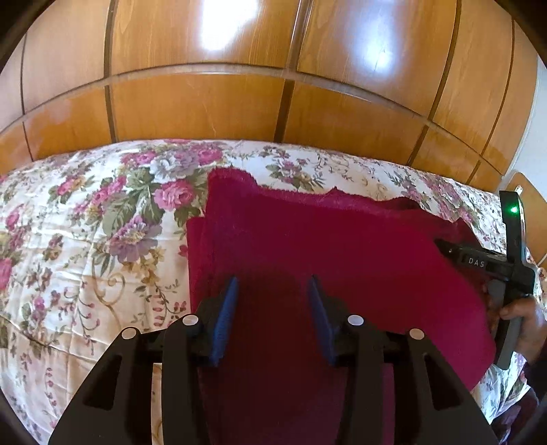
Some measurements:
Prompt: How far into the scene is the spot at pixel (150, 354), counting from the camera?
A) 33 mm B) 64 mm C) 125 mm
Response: B

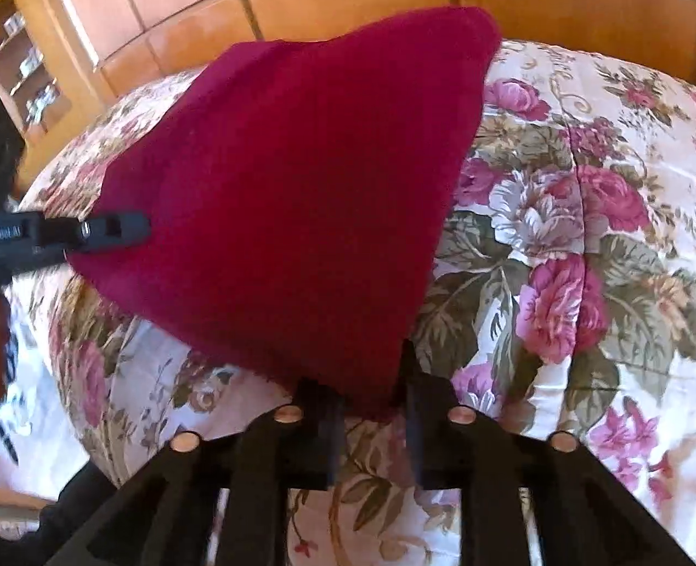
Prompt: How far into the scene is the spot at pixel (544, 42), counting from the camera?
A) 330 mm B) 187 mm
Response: A

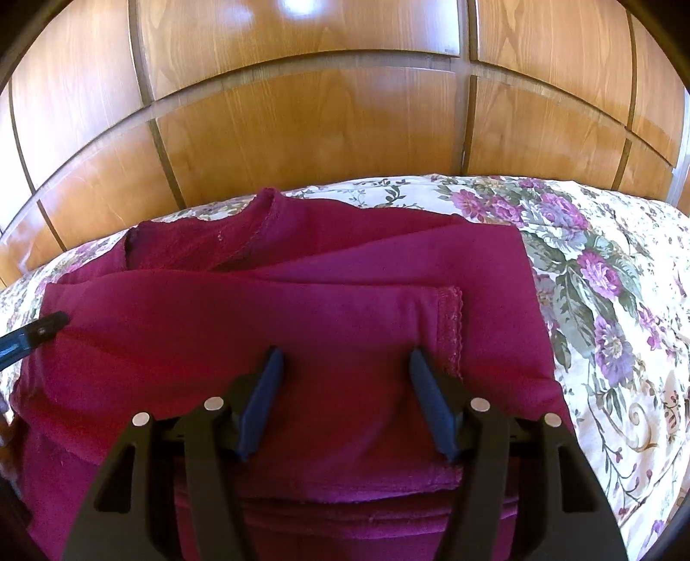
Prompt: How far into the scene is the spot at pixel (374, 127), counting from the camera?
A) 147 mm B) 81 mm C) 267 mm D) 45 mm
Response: C

